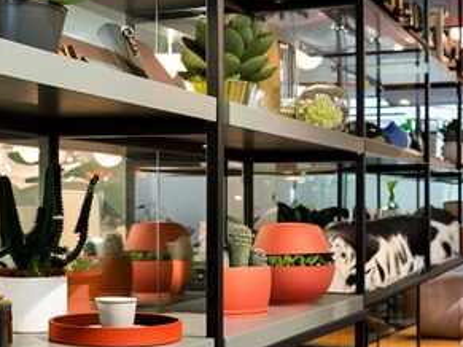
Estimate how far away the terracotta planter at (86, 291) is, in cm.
168.1
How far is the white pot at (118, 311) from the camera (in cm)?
138.5
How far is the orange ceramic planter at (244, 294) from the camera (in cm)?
189.2
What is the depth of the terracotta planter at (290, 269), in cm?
222.3
